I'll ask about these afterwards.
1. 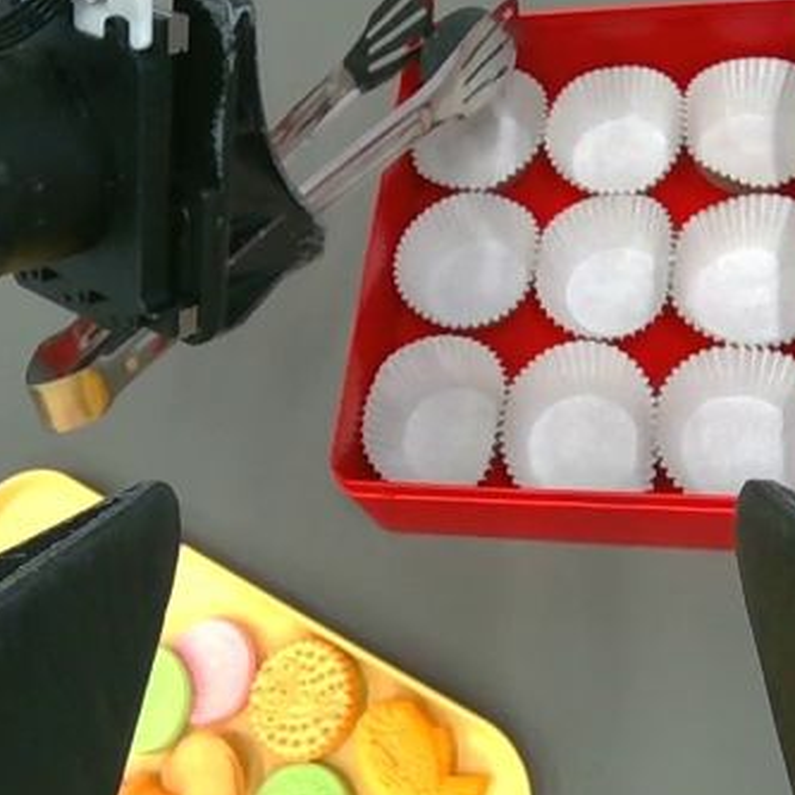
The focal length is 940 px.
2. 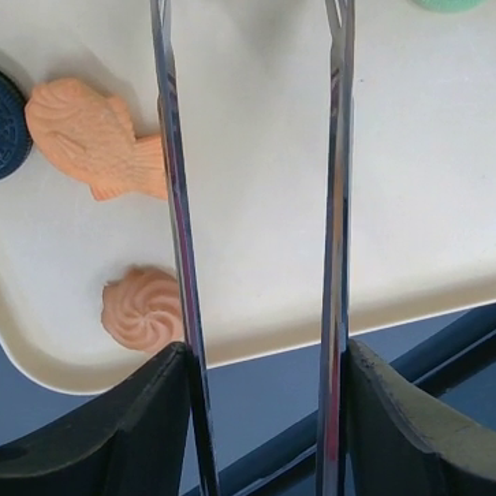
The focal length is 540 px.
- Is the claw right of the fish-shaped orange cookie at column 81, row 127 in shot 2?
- yep
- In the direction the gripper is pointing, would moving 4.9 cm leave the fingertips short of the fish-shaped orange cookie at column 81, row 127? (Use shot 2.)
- yep
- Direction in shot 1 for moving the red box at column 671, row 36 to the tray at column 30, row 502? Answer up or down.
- down
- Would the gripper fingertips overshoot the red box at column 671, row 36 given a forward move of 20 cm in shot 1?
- nope
